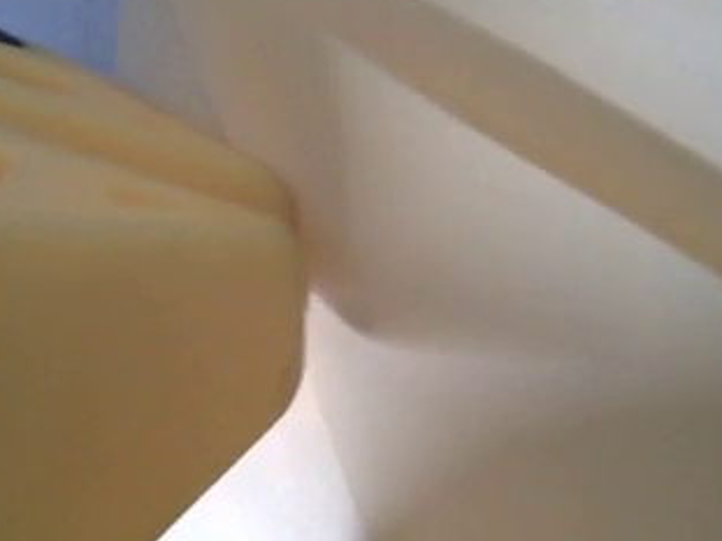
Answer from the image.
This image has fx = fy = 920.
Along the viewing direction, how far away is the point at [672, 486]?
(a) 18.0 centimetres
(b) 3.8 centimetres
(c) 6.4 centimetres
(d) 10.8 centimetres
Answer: c
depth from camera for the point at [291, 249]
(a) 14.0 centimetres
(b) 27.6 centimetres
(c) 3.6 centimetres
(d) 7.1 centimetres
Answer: d
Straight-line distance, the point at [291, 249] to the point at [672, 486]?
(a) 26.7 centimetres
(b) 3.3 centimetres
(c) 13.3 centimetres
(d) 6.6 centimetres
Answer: b
